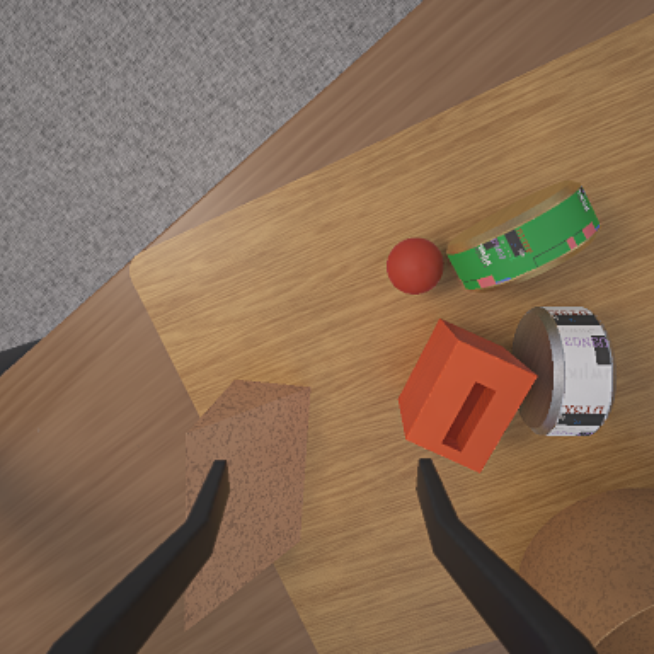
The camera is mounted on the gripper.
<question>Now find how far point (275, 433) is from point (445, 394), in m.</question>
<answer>0.13</answer>
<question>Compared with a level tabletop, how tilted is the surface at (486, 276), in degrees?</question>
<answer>51</answer>
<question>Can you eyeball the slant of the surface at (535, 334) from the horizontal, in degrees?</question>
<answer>90</answer>
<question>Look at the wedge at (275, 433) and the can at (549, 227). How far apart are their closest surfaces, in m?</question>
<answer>0.14</answer>
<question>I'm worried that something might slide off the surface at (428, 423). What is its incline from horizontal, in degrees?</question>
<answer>1</answer>
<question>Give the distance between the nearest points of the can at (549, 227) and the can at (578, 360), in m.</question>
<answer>0.03</answer>
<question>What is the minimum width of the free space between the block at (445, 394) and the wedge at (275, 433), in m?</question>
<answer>0.07</answer>
